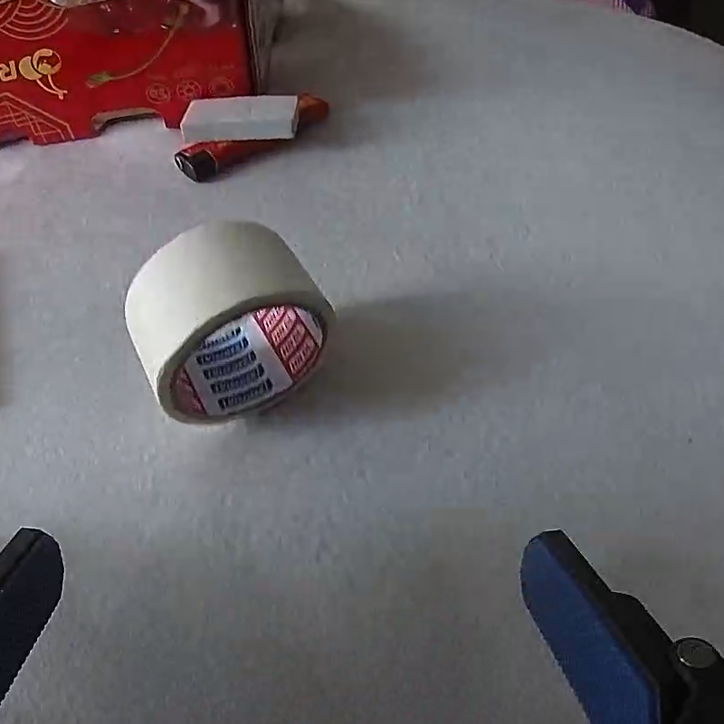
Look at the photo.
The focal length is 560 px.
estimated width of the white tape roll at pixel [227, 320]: 4.7 cm.
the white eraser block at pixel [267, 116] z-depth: 22.1 cm.
